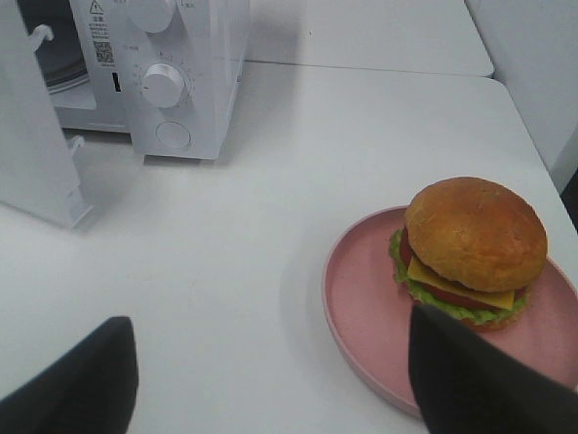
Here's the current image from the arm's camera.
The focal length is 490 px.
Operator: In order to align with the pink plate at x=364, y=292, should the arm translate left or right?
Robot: Right, as far as I can tell.
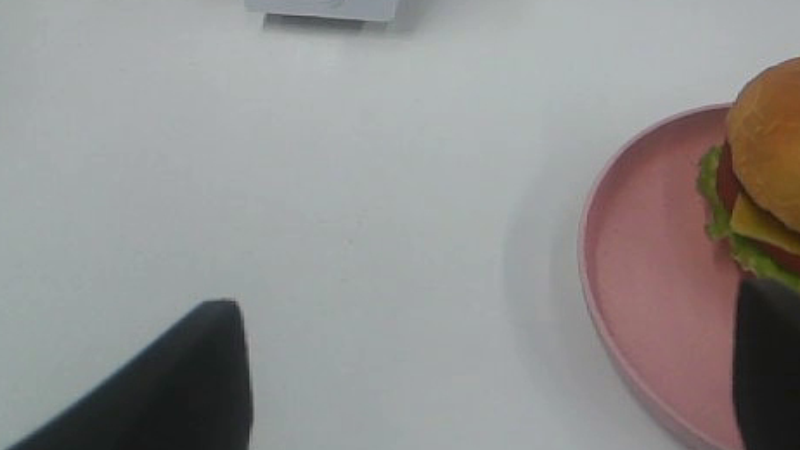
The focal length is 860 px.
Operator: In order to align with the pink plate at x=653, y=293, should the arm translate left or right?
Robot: Right, as far as I can tell.
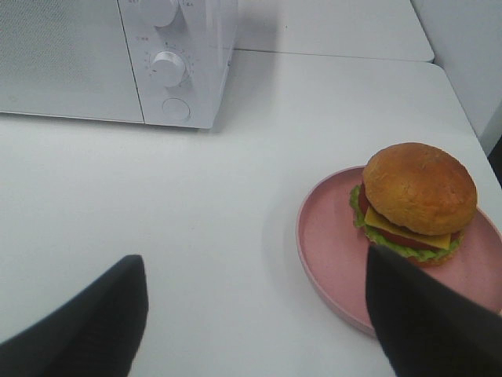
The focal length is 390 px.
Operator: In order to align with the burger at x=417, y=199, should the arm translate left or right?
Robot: Right, as far as I can tell.
